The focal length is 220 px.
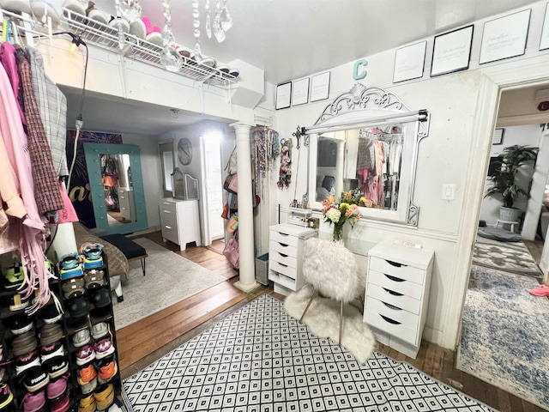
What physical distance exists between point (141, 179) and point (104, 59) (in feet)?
11.6

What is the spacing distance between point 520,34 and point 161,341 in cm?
327

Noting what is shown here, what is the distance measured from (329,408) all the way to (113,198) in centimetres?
455

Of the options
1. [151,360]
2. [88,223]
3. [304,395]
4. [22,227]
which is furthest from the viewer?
[88,223]

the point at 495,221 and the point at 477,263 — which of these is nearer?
the point at 477,263

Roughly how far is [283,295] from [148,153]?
412 centimetres

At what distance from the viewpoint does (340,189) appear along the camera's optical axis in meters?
2.28

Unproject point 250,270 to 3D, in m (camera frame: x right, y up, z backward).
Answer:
(-0.28, -0.76, -2.64)

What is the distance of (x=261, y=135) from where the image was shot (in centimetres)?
256

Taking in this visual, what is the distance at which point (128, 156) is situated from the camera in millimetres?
4301

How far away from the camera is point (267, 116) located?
2.54 meters

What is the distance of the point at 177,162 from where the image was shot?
4.29 m

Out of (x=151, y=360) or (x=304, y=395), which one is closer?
(x=304, y=395)

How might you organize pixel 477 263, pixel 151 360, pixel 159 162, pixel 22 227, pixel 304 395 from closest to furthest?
pixel 22 227 → pixel 304 395 → pixel 151 360 → pixel 477 263 → pixel 159 162

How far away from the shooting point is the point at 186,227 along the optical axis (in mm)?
3861

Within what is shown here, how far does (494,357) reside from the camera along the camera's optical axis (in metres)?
1.71

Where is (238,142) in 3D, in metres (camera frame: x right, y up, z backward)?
(-0.39, 0.68, -2.40)

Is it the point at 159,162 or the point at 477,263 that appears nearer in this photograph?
the point at 477,263

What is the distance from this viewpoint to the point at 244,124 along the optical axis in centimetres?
233

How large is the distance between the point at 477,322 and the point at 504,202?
4.43 metres

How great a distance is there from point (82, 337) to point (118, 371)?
33 centimetres

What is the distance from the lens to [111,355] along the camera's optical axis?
4.40 feet

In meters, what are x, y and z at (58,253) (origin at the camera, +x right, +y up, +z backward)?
(-1.26, -0.28, -1.32)
